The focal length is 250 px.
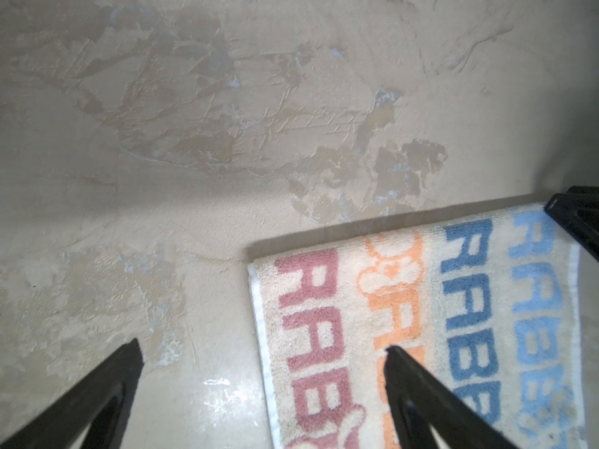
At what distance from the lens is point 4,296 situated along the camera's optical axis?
0.129 meters

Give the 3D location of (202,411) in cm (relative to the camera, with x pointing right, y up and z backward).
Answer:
(-6.8, -12.1, -16.9)

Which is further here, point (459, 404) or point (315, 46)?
point (315, 46)

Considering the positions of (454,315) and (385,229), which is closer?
(385,229)

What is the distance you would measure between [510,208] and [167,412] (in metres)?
0.301

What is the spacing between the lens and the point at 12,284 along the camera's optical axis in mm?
130

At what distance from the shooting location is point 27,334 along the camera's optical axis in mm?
134

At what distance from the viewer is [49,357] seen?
0.139m

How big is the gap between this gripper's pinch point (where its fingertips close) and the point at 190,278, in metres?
0.091

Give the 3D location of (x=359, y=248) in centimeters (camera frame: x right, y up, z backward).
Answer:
(4.2, -1.6, -19.7)

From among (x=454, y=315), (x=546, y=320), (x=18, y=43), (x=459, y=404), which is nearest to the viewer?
(x=459, y=404)

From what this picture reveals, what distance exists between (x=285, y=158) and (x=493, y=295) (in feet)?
0.664

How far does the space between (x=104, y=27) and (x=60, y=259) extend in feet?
0.461

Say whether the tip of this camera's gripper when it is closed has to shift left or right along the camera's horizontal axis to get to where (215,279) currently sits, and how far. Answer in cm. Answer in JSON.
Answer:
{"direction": "left", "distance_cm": 4.3}

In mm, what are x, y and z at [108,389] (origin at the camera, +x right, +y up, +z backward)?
(-58, -47, -70)

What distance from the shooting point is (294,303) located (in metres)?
0.186

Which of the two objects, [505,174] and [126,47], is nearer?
[126,47]

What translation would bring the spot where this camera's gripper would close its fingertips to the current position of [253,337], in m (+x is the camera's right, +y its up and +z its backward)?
(-0.019, -0.026, -0.083)

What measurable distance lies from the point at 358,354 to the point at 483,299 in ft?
0.373

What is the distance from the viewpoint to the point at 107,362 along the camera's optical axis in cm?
7.4

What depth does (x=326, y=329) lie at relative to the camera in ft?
0.634

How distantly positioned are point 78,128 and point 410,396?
0.209 metres

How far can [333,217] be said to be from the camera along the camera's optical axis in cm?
19.0

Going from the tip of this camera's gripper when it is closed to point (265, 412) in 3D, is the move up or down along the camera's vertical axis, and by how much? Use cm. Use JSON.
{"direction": "down", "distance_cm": 7.8}

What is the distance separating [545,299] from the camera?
249 millimetres

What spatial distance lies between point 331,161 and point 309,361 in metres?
0.138

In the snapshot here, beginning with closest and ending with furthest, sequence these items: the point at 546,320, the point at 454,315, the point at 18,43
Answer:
the point at 18,43 < the point at 454,315 < the point at 546,320
